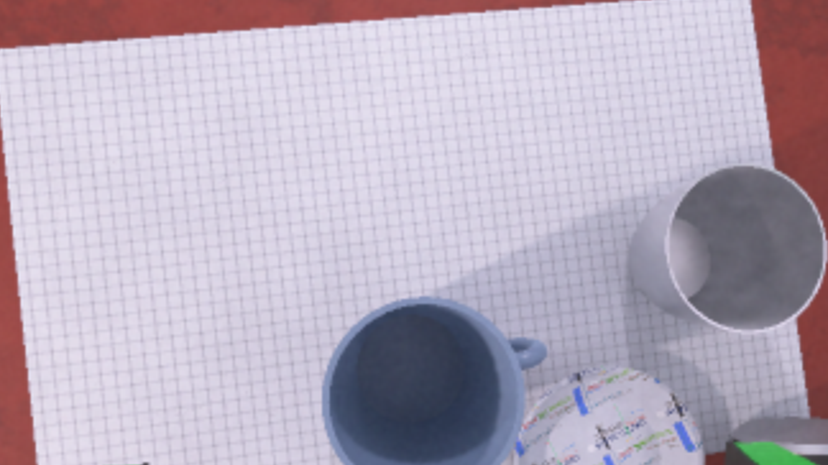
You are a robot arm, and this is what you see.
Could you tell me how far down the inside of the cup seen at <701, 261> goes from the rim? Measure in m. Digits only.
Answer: 0.089
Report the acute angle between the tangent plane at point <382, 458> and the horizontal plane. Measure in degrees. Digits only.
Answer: 88
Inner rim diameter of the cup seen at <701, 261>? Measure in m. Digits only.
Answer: 0.096
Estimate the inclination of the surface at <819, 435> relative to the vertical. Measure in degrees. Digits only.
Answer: 1
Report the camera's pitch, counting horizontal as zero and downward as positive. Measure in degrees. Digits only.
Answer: 82
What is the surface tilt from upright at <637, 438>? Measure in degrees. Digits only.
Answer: 90
